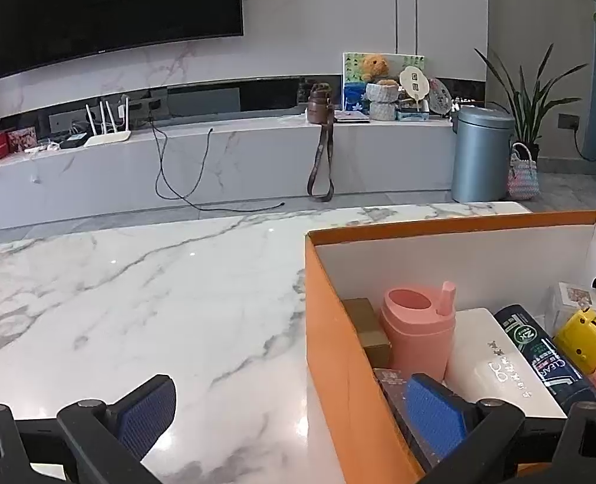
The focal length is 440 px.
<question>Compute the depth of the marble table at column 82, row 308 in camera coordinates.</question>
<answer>44.2 centimeters</answer>
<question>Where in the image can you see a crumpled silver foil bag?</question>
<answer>This image doesn't seem to have a crumpled silver foil bag in it.</answer>
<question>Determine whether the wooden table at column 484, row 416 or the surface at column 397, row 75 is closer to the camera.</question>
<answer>I can't find the wooden table in this picture.</answer>
